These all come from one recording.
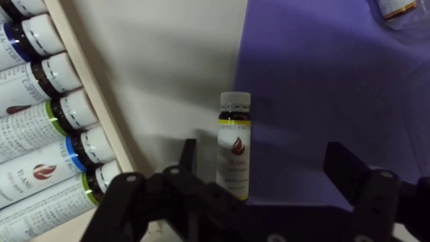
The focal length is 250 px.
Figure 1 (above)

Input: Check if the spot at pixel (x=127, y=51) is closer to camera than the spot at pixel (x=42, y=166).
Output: Nope.
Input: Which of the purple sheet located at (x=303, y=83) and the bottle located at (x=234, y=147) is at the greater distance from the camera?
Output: The purple sheet.
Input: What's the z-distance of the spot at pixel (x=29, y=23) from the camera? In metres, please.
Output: 0.139 meters.
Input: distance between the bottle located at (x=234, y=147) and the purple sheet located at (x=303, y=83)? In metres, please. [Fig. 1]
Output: 0.087 meters.
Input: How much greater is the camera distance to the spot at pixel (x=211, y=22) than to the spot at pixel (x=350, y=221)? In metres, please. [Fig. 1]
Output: 0.112 meters.
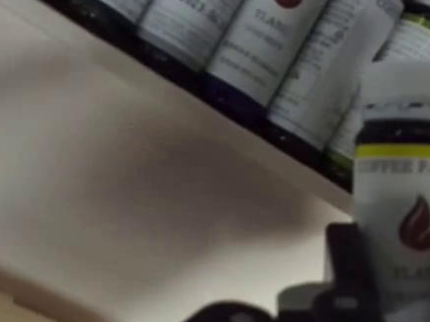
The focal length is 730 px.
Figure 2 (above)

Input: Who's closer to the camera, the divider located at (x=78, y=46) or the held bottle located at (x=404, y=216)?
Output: The held bottle.
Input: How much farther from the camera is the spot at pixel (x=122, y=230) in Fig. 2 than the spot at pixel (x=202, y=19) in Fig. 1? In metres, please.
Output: 0.058 meters.
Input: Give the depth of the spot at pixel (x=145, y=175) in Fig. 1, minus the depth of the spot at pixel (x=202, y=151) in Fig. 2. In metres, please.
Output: -0.066 meters.
